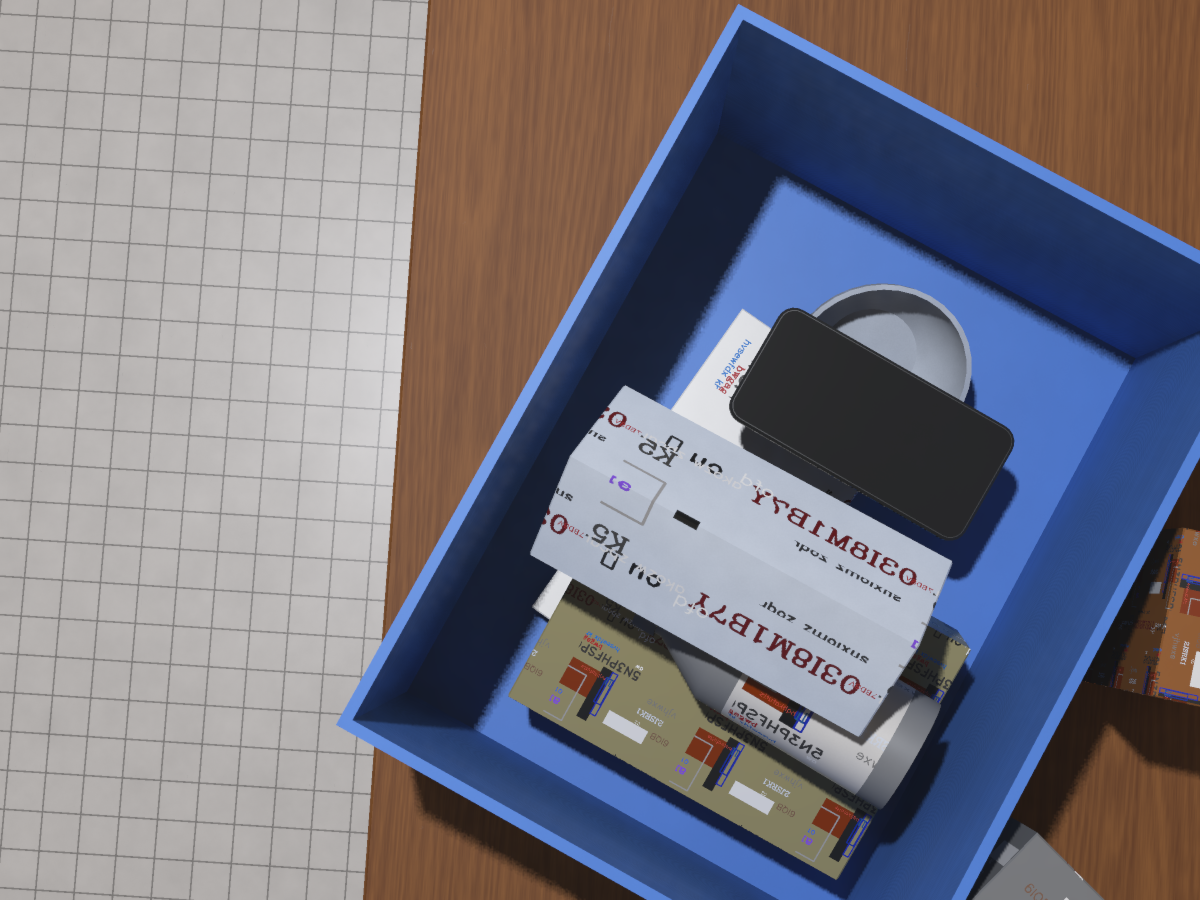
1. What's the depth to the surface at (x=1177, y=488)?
Roughly 83.5 centimetres from the viewpoint.
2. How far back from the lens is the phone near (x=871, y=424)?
I'd estimate 96.7 centimetres.
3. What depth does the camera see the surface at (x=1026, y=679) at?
Its depth is about 90.4 centimetres.
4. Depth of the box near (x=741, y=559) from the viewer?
It's roughly 83.5 centimetres from the lens.
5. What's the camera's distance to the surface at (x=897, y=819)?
That's 101.8 centimetres.
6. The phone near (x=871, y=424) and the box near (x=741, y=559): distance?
Best guess: 17.0 centimetres.
